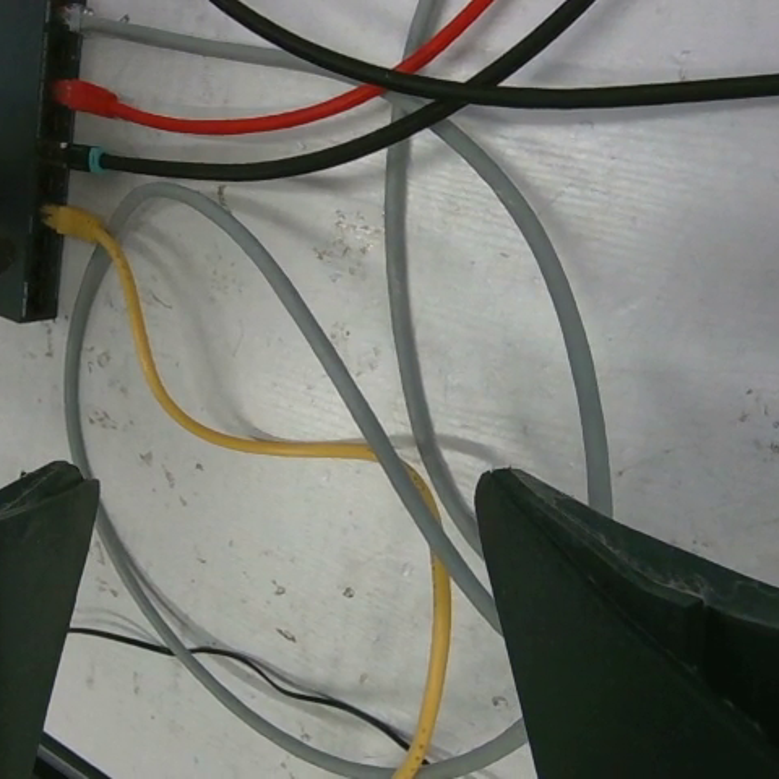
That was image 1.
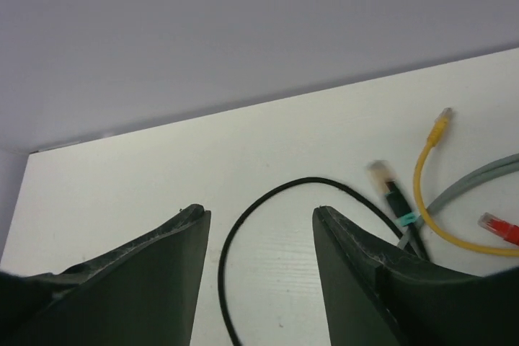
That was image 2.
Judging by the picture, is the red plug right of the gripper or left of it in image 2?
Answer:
right
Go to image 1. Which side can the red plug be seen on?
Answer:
left
